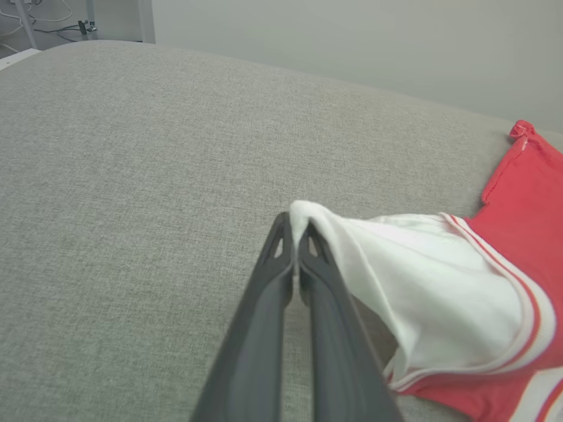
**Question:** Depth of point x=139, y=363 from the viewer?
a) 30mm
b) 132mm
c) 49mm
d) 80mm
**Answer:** b

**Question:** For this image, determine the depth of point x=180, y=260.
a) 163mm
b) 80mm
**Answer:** a

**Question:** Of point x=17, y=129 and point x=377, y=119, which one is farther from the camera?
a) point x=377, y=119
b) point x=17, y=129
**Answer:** a

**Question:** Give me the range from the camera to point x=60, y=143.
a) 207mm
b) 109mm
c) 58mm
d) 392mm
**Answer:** a

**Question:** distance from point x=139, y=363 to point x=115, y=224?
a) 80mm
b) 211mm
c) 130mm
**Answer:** a

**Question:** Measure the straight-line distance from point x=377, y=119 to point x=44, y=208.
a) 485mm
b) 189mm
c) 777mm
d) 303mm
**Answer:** d

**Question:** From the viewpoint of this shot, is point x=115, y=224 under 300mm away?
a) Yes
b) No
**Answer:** a

